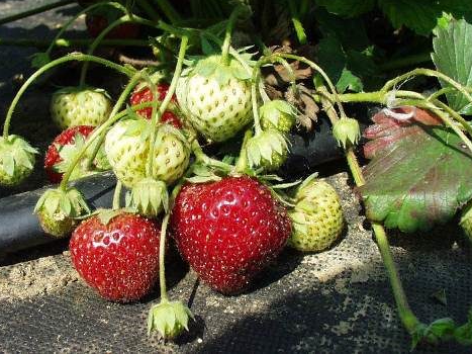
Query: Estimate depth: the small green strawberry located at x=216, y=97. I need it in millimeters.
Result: Maybe 402mm.
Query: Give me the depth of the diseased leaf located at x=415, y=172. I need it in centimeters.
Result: Around 41.0cm.
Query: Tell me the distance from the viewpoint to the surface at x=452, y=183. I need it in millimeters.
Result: Maybe 400mm.
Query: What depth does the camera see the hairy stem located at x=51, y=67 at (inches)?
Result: Close to 17.6in.
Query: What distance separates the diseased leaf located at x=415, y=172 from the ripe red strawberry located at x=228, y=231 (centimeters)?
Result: Roughly 7.3cm.
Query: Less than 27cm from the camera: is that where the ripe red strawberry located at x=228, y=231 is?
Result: no
